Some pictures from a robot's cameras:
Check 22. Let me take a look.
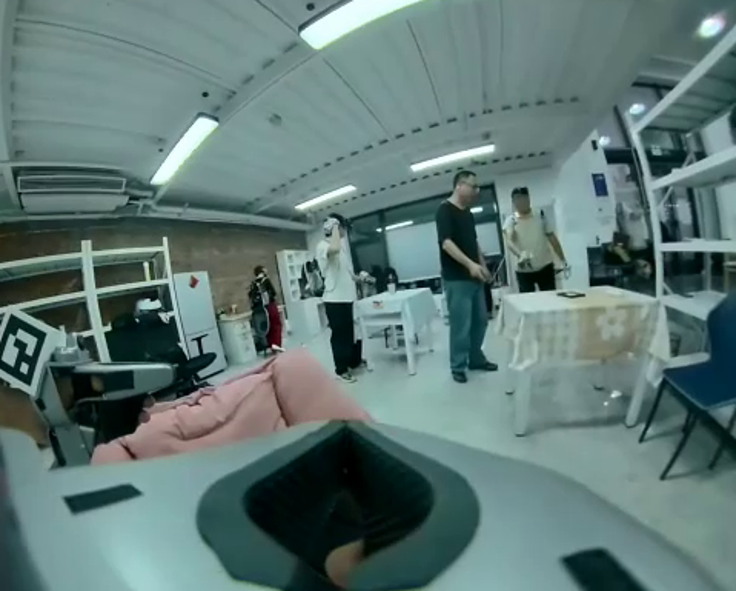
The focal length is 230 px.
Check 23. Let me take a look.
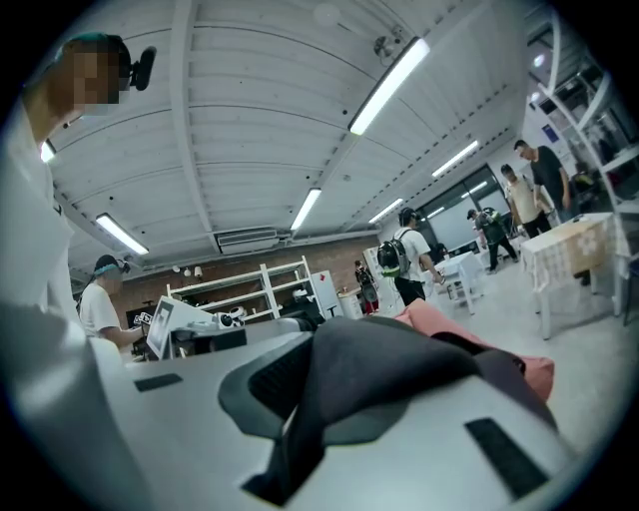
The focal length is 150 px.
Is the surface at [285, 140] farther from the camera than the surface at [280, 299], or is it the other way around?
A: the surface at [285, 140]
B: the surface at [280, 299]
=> B: the surface at [280, 299]
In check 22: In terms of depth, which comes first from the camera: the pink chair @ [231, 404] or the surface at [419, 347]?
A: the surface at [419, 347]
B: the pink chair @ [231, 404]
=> B: the pink chair @ [231, 404]
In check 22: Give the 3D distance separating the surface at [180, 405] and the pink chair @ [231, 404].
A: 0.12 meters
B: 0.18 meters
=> A: 0.12 meters
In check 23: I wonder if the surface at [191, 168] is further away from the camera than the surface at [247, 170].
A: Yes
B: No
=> B: No
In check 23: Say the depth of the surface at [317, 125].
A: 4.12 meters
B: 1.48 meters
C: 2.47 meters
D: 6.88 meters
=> B: 1.48 meters
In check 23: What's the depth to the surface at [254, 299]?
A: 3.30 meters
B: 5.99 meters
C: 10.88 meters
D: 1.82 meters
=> A: 3.30 meters
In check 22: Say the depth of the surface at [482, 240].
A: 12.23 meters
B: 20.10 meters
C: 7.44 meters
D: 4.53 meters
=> D: 4.53 meters
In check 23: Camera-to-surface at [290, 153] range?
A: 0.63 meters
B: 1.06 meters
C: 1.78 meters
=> C: 1.78 meters
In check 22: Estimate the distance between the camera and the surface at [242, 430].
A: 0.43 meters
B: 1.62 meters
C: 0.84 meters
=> A: 0.43 meters
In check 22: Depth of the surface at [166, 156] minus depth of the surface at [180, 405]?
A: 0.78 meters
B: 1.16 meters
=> B: 1.16 meters
